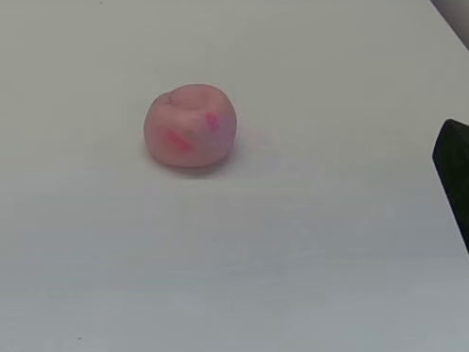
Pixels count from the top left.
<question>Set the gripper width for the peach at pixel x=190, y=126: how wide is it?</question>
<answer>6.1 cm</answer>
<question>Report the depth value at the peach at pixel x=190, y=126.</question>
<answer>39.1 cm</answer>
